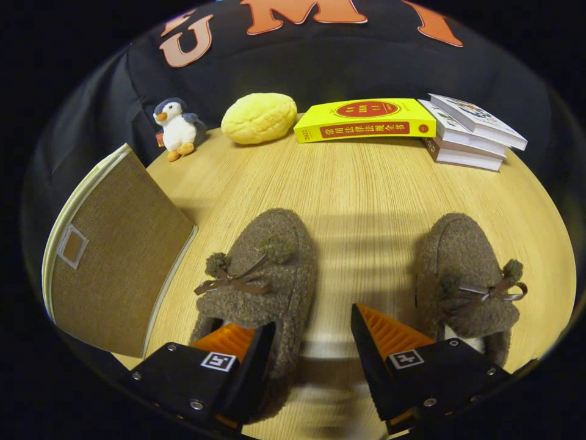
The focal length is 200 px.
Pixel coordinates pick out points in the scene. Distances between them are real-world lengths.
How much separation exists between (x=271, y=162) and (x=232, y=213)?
135mm

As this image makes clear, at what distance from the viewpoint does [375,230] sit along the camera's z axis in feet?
0.709

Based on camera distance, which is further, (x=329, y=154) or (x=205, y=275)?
(x=329, y=154)

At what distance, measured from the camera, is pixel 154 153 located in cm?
80.7

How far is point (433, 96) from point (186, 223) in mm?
598

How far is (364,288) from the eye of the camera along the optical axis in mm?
174

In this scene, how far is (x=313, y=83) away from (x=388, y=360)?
678 millimetres

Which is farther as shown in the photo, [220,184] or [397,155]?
[220,184]

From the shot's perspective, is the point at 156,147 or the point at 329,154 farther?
the point at 156,147

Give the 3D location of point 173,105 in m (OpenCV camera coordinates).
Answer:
(-0.348, -0.369, 0.394)

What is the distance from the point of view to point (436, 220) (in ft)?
0.660

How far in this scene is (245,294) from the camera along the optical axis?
12.8cm

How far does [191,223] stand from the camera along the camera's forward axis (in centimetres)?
27.1

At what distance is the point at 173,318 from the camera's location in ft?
0.630

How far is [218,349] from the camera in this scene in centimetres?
8.1

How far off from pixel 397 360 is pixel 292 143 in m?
0.408

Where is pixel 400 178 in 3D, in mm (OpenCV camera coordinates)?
(156, -73, 260)

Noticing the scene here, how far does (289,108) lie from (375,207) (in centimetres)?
29.8

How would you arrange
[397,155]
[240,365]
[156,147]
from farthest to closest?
[156,147], [397,155], [240,365]

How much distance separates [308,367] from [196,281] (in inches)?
6.83

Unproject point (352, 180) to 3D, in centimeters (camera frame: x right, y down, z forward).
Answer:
(8.5, -6.7, 27.8)

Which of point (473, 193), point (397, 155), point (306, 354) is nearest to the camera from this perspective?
point (306, 354)

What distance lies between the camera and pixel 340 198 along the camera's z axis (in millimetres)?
259
